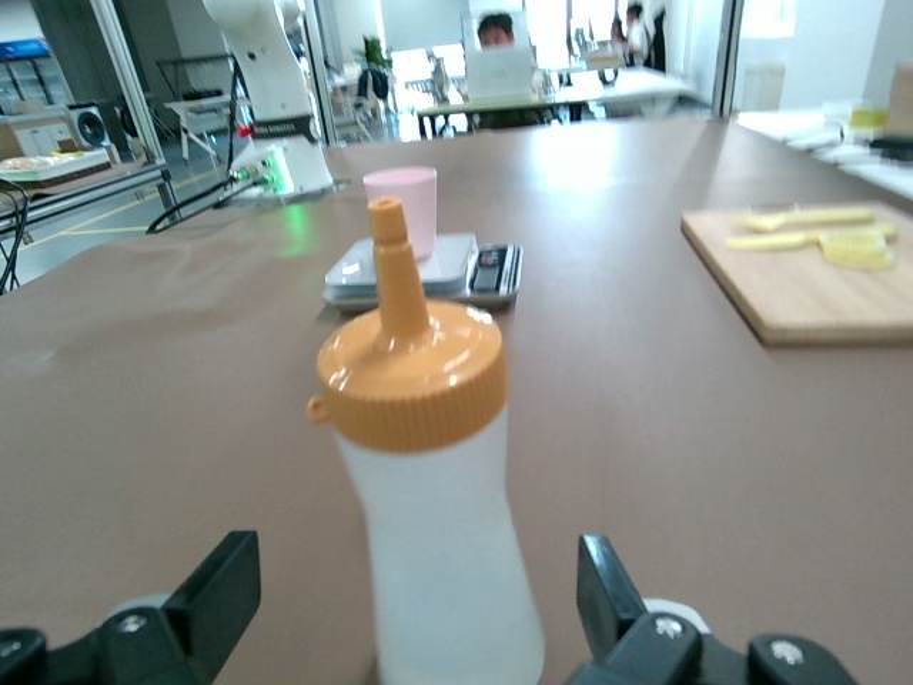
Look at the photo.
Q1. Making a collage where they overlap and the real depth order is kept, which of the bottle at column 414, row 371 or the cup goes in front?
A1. The bottle

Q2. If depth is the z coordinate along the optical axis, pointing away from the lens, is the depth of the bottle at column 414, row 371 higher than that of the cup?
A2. No

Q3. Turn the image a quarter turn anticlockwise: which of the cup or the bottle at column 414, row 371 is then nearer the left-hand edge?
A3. The cup

